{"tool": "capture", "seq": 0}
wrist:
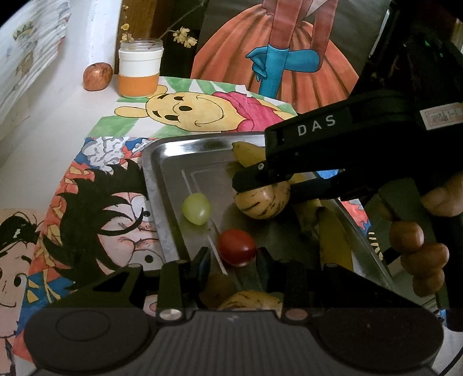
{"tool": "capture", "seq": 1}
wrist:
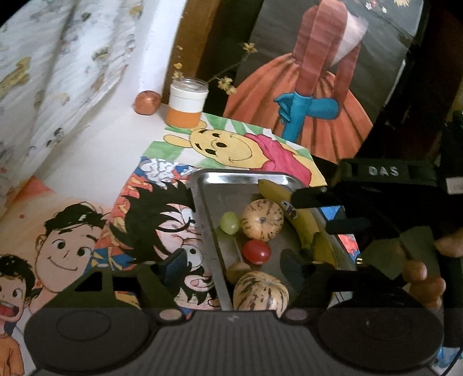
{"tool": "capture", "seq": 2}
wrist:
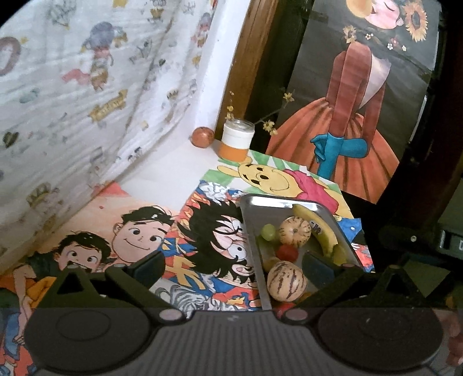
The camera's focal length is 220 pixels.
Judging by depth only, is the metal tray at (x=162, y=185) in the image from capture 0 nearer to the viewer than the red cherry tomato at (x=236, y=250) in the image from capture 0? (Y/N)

N

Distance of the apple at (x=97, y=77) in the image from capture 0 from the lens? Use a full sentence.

The image puts the apple at (x=97, y=77) in the image from capture 0 at a depth of 305 mm.

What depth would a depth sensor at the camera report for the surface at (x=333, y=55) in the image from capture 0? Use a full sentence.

In camera coordinates, the surface at (x=333, y=55) in the image from capture 0 has a depth of 565 mm.

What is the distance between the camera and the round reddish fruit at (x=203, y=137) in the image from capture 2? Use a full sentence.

The camera is separated from the round reddish fruit at (x=203, y=137) in the image from capture 2 by 584 mm.

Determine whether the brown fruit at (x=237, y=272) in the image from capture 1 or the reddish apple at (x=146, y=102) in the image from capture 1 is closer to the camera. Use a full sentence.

Looking at the brown fruit at (x=237, y=272) in the image from capture 1 and the reddish apple at (x=146, y=102) in the image from capture 1, what sits nearer the lens is the brown fruit.

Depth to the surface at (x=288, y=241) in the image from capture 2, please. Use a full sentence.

The surface at (x=288, y=241) in the image from capture 2 lies at roughly 320 mm from the camera.

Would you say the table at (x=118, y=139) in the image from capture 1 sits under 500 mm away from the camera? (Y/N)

Y

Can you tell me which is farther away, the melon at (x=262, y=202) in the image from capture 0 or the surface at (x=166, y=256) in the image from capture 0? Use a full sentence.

Ranking the melon at (x=262, y=202) in the image from capture 0 and the surface at (x=166, y=256) in the image from capture 0 by depth, the farther comes out as the melon at (x=262, y=202) in the image from capture 0.

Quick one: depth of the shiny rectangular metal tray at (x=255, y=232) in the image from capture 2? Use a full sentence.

The depth of the shiny rectangular metal tray at (x=255, y=232) in the image from capture 2 is 360 mm.

